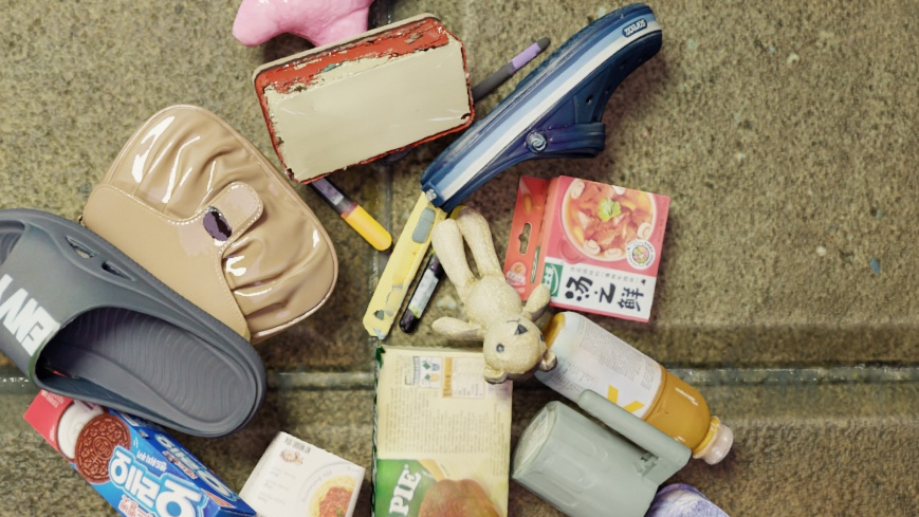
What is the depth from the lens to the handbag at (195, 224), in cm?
78.7
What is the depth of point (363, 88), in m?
0.751
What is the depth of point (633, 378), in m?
0.814
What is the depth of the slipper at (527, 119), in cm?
81.7
